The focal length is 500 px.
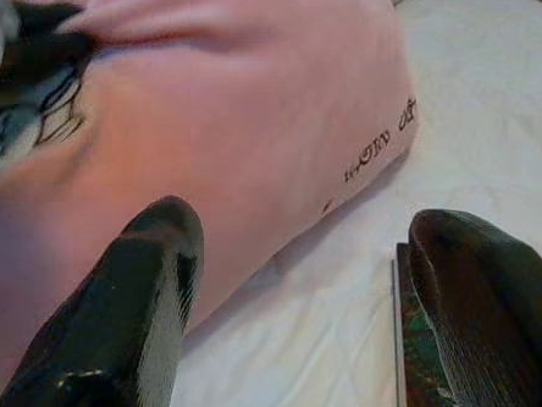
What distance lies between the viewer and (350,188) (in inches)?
14.20

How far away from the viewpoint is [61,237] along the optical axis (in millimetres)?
203

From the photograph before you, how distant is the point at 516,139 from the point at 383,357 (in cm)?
32.0

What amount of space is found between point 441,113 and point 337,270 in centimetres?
28.9

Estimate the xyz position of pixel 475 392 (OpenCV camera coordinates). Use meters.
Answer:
(0.031, 0.029, 0.077)

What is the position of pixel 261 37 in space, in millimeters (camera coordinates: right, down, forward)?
(-5, -95, 278)

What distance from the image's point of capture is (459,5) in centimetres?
89.5

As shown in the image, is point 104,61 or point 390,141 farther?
point 390,141

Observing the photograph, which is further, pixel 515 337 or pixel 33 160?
pixel 33 160

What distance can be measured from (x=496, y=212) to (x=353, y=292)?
156 mm

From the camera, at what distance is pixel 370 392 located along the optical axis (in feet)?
0.848

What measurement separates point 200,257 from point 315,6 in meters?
0.258

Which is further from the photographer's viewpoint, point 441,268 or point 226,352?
point 226,352

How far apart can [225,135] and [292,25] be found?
0.311 feet

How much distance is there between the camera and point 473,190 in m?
0.413

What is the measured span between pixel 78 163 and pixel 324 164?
15.5 cm

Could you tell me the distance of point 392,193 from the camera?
1.318ft

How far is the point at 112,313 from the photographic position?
0.211 feet

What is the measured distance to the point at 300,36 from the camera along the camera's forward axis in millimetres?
300

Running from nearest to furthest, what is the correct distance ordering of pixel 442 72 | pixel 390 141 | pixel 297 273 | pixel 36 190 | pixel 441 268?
pixel 441 268 < pixel 36 190 < pixel 297 273 < pixel 390 141 < pixel 442 72

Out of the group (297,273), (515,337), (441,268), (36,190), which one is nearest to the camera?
(515,337)

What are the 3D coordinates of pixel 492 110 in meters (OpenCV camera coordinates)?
(0.246, -0.103, 0.544)

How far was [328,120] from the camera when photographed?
0.310m
